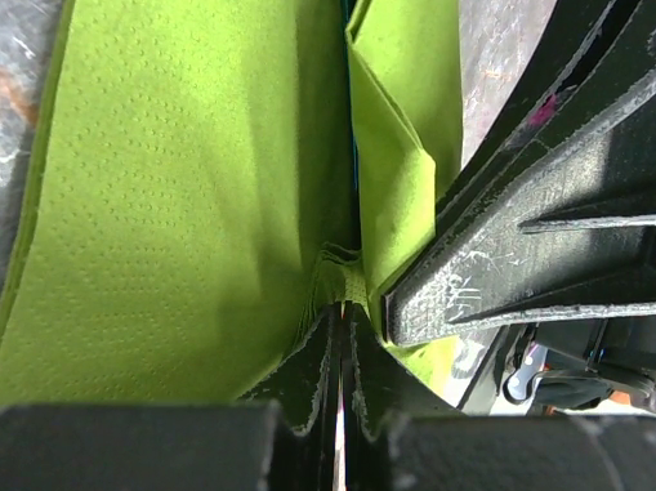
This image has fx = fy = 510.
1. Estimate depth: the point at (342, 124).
The distance between the lens and the point at (342, 124) is 128 millimetres.
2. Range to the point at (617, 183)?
The camera sees the point at (617, 183) at a depth of 112 millimetres.
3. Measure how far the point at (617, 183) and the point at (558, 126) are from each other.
Measured point to point, the point at (617, 183) and the point at (558, 126) are 24 millimetres apart.
